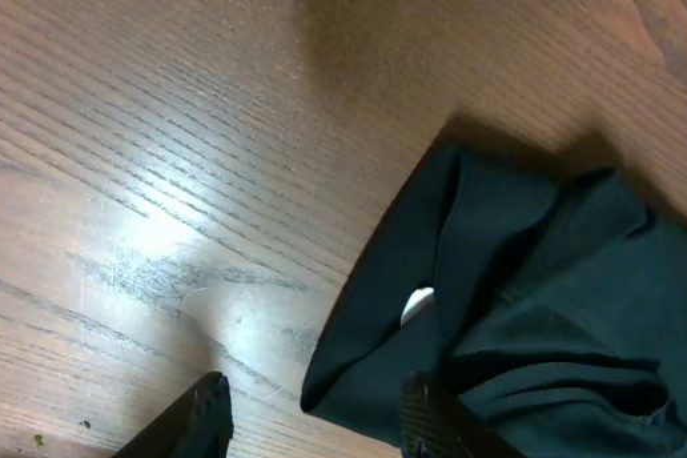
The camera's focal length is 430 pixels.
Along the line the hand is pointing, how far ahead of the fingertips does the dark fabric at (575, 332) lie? ~4.8 inches
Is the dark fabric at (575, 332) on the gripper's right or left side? right
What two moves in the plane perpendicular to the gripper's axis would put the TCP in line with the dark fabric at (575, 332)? 5.7 inches right; 3.1 inches down
